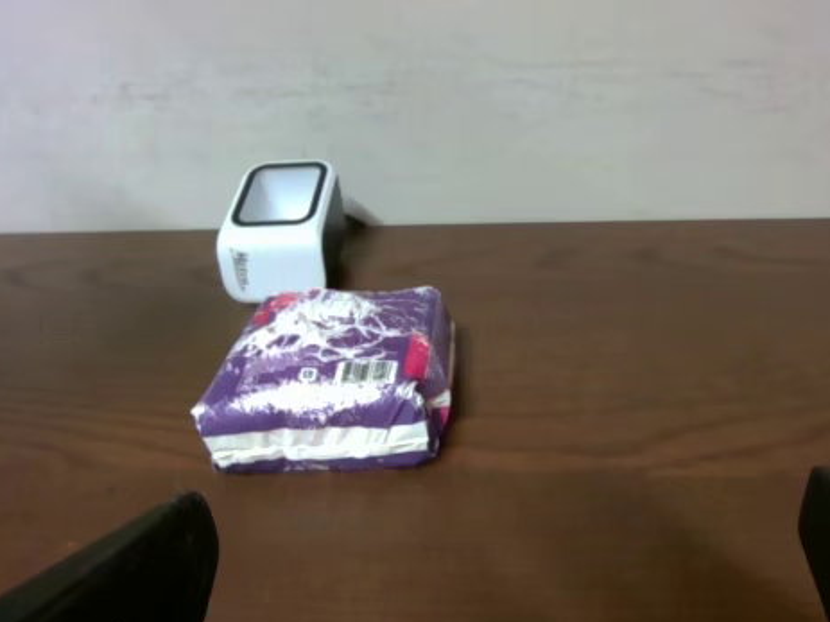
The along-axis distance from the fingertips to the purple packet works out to 18.3 cm.
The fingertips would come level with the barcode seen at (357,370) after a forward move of 20.0 cm.
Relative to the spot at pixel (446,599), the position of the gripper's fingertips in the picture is higher.
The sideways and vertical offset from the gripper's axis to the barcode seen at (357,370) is 7.4 cm to the left and 8.2 cm down.
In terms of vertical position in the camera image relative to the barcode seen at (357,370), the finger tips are further down.
